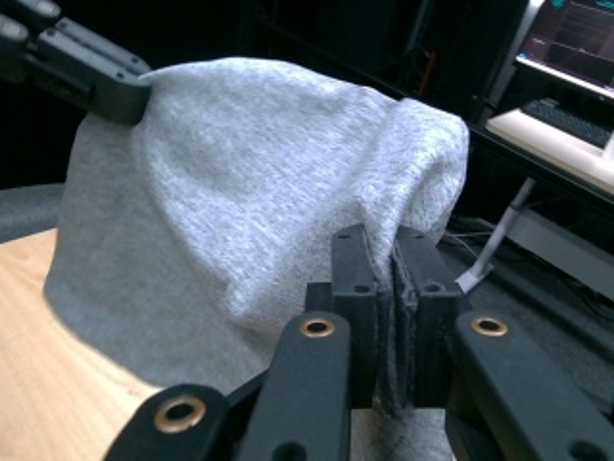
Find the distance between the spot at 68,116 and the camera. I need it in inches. Around 58.5 in.
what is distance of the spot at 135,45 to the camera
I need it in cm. About 128.7 cm from the camera.
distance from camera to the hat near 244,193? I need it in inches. I'd estimate 7.1 in.
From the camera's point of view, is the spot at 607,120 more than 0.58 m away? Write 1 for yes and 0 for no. 1
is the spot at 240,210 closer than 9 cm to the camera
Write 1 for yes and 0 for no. 0
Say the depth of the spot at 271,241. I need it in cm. 16.8 cm.
